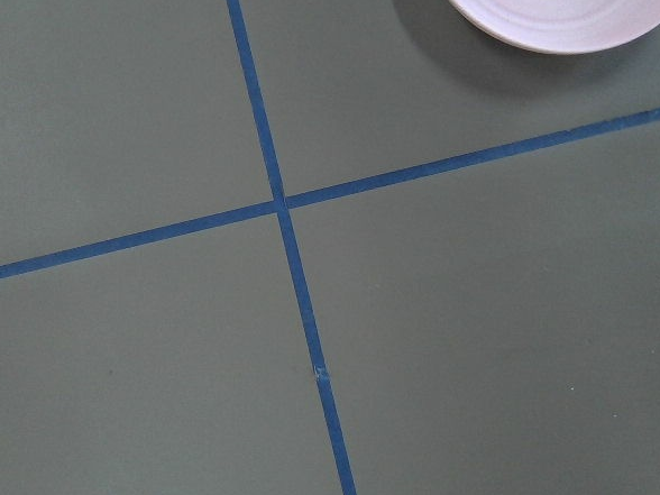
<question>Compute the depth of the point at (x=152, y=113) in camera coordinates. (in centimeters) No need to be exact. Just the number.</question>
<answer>42</answer>
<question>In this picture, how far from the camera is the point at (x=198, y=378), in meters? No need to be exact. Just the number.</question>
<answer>0.41</answer>
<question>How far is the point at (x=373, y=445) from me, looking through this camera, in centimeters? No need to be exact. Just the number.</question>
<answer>40</answer>
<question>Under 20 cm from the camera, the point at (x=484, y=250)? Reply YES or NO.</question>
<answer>NO</answer>
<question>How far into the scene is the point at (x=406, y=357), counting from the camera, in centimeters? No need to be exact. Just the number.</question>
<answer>41</answer>
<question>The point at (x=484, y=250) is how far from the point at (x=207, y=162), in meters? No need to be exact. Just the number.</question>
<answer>0.23</answer>
